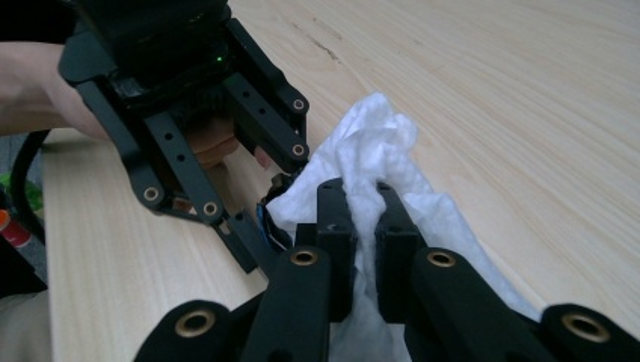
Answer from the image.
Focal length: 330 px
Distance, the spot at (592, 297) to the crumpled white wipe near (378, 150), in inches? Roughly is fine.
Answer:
They're about 6 inches apart.
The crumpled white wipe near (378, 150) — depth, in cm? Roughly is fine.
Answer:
Approximately 9 centimeters.
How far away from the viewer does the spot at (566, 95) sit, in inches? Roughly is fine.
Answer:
It's 10 inches away.
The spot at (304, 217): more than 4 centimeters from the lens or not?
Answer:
yes
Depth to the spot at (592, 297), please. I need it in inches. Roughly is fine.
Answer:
About 7 inches.
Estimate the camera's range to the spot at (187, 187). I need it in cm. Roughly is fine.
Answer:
The spot at (187, 187) sits about 13 centimeters away.
